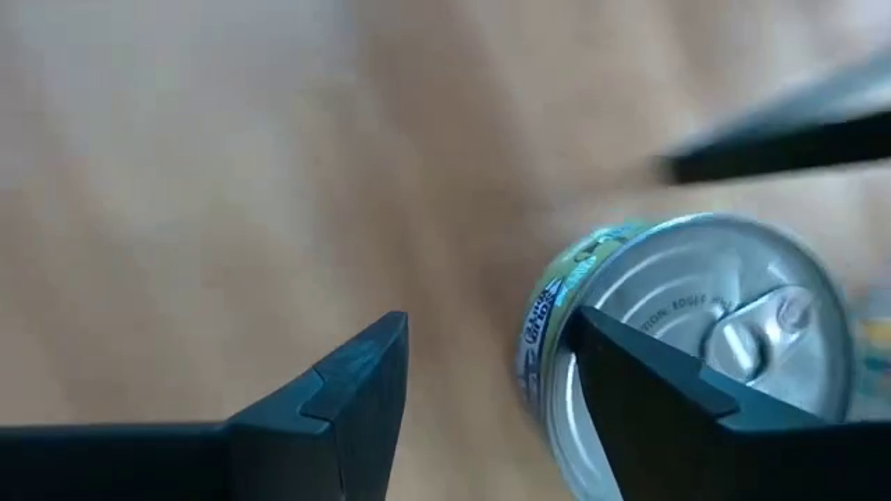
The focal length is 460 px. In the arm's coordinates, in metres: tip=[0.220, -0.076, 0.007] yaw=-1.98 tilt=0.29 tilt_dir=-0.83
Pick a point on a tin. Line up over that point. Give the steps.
Tin: at (703, 277)
Spot straight below the gripper: (482, 309)
Offset right in the image ≈ 0.053 m
Offset up in the image ≈ 0.012 m
Image right, in the arm's axes = (cos(yaw), sin(yaw)) = (cos(-1.98), sin(-1.98)) = (-0.398, -0.917)
Image up, in the arm's axes = (-sin(yaw), cos(yaw)) = (0.917, -0.398)
Move = offset right · image right + offset up · image up = 0.053 · (-0.398, -0.917) + 0.012 · (0.917, -0.398) = (-0.010, -0.053) m
Target = tip + move = (0.220, -0.076) + (-0.010, -0.053) = (0.210, -0.129) m
Distance to move = √((-0.010)² + (-0.053)²) = 0.054 m
Lined up before the move (within 0.02 m)? 0.054 ≥ 0.02, so no
